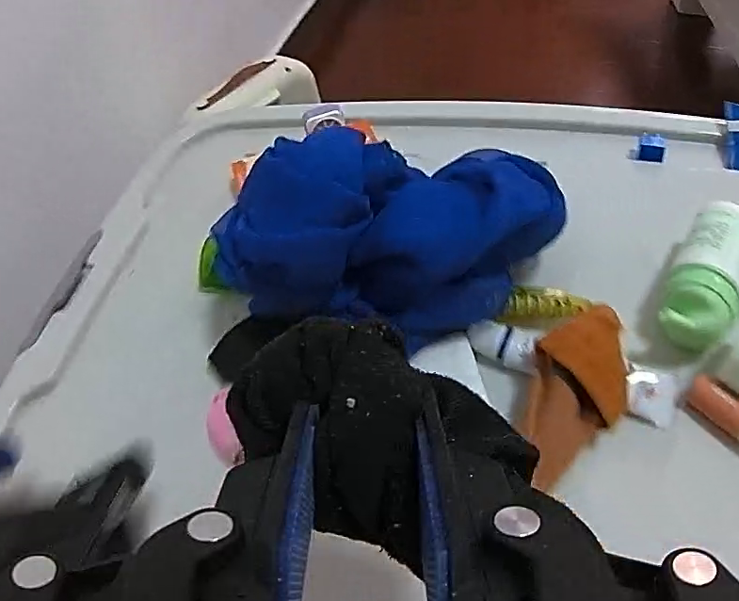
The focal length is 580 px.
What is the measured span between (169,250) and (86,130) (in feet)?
1.268

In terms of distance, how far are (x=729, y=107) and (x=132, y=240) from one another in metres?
0.485

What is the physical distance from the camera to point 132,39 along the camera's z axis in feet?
2.400

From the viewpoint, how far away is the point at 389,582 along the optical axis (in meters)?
0.247

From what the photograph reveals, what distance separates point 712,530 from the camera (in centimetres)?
22.9

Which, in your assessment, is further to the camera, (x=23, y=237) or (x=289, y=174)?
(x=23, y=237)

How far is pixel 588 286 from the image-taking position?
1.093 ft

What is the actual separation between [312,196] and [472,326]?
0.110 m

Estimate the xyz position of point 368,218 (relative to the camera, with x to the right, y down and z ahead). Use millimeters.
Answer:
(0, -40, 281)

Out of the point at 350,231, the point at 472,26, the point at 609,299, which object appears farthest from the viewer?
the point at 472,26

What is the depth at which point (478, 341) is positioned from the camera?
1.004 ft

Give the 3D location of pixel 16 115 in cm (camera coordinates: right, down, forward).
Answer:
(-40.8, -21.0, 55.3)

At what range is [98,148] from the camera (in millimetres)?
702

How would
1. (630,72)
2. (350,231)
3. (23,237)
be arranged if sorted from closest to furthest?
(350,231), (23,237), (630,72)

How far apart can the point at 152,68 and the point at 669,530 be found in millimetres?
866

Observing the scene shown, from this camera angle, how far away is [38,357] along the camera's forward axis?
36.0 centimetres

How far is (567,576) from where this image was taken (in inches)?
2.56

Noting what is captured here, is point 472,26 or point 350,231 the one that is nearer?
point 350,231

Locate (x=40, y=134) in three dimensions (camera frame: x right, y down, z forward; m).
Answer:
(-0.398, -0.197, 0.596)

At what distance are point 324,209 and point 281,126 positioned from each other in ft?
0.821

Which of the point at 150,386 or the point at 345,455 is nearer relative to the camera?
the point at 345,455

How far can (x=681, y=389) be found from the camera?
28.0 centimetres
